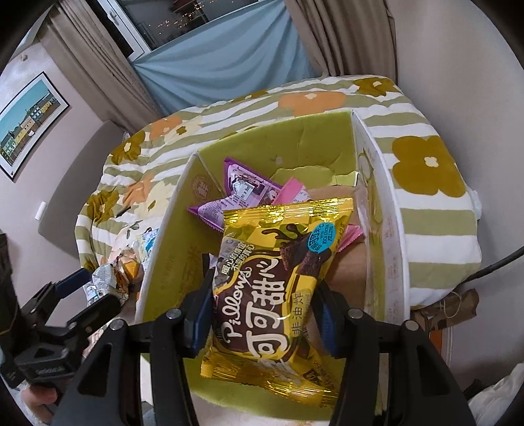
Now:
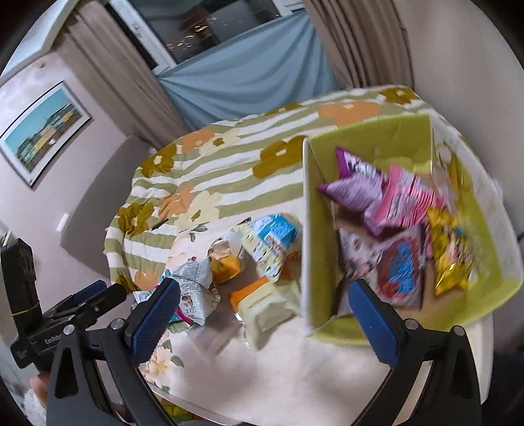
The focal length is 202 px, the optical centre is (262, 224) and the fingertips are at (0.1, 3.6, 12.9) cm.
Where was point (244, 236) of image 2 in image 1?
[139, 246]
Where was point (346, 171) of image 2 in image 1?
[228, 188]
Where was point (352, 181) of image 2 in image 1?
[220, 203]
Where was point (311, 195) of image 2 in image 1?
[173, 216]
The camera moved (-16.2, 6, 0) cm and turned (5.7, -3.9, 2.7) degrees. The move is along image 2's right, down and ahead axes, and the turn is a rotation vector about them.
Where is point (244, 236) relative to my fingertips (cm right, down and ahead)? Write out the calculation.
Match in image 1: (139, 246)
Lens distortion: too large to triangulate
Depth by eye ≈ 31.2 cm
Right of the camera = (x - centre x) · depth / focal length = (244 - 262) · 31.2 / 202 = -2.8 cm
Down from the camera = (y - centre y) · depth / focal length = (236 - 224) · 31.2 / 202 = 1.9 cm
Offset = (right, down, depth) - fingertips = (-2.8, 1.9, 31.2) - (0.1, 3.6, 12.9) = (-2.9, -1.7, 18.3) cm
If I closed now, would that point be between the fingertips? no
